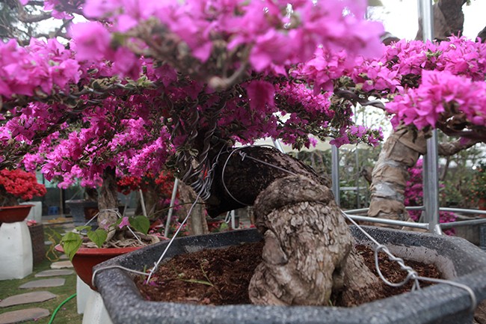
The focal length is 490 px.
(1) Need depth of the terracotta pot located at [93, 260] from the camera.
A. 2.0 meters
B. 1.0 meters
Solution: A.
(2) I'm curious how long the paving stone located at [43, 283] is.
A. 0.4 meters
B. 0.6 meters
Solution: A.
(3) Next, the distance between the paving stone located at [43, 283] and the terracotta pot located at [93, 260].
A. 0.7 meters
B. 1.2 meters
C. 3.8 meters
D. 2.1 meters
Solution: D.
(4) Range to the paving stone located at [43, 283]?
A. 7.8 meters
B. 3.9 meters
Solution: B.
